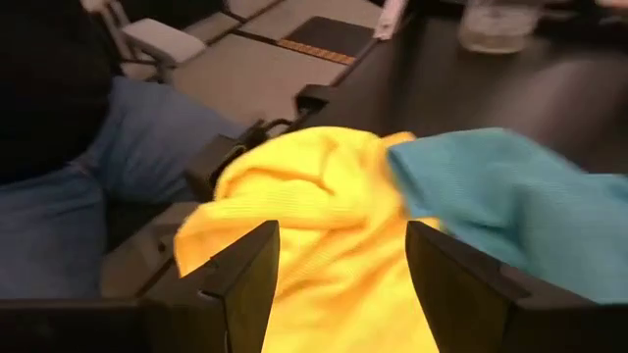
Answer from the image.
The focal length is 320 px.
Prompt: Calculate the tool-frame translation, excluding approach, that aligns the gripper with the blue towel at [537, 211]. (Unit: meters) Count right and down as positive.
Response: (0.117, 0.026)

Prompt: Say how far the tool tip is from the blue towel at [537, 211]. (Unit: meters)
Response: 0.138

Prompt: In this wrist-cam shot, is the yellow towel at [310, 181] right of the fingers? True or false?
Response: False

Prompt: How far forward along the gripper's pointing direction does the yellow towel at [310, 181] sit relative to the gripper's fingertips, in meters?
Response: 0.119

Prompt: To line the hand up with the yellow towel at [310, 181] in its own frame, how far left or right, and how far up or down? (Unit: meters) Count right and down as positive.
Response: (-0.016, 0.027)

